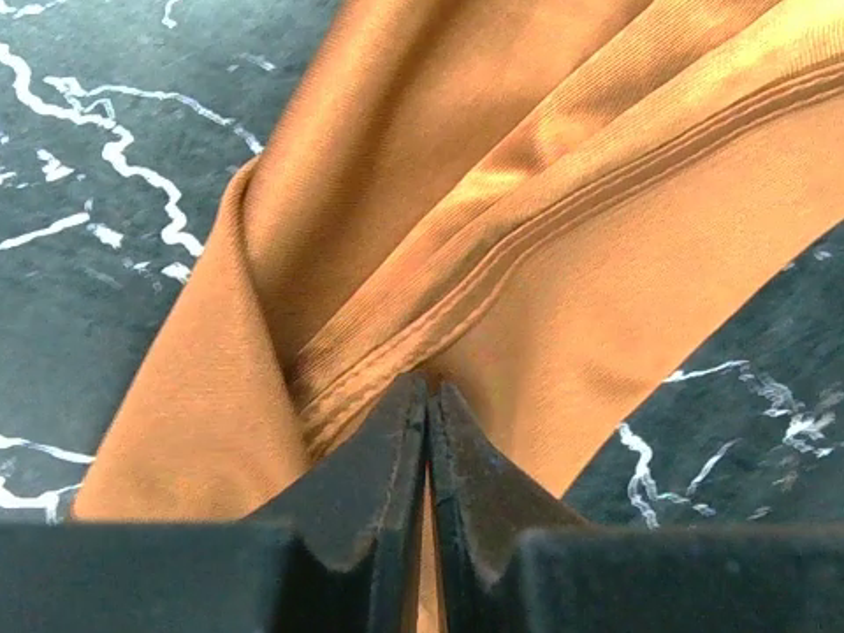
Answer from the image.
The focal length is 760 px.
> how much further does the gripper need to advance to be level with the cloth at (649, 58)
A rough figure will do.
4 centimeters.
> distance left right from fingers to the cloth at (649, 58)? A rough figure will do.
Right: 4 centimeters.
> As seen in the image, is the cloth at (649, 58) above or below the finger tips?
Above.
